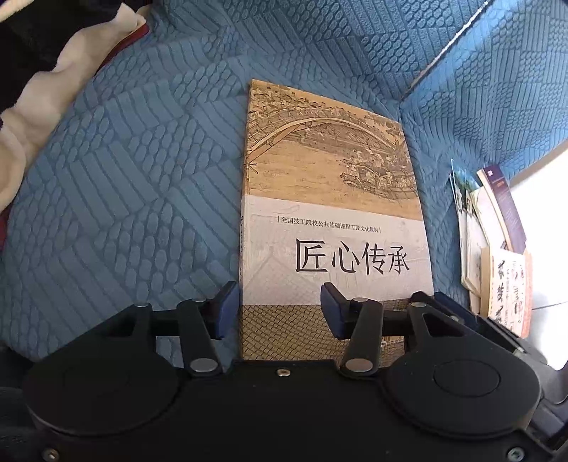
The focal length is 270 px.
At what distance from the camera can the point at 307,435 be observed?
1.53 inches

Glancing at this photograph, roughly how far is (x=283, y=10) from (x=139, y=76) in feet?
0.591

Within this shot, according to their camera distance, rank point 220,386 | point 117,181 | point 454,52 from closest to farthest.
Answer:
point 220,386 → point 117,181 → point 454,52

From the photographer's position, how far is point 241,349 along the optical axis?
156 millimetres

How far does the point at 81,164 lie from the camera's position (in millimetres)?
146

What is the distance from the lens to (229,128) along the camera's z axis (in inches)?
7.81

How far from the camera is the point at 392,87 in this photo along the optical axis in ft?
0.976

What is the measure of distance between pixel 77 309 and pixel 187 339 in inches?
4.50

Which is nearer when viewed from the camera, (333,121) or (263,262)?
(263,262)

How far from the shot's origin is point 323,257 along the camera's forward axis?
191 millimetres

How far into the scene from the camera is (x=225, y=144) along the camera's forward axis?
0.193 meters

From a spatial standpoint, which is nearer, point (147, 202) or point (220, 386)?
point (220, 386)

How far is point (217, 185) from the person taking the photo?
0.182 m

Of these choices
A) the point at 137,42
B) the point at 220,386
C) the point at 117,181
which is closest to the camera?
the point at 220,386

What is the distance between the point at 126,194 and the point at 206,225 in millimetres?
61

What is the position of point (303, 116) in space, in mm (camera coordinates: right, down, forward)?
(18, -98, 227)

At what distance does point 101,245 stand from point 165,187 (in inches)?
2.34

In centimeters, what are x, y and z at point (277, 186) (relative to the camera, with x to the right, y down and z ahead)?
(-0.4, -2.8, 19.6)

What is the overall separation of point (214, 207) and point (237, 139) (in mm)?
60

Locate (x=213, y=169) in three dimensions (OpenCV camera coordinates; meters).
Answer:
(-0.050, -0.040, 0.184)

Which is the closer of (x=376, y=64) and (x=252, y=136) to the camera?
(x=252, y=136)

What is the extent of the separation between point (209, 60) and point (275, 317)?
23.0 centimetres

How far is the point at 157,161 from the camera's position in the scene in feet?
0.557
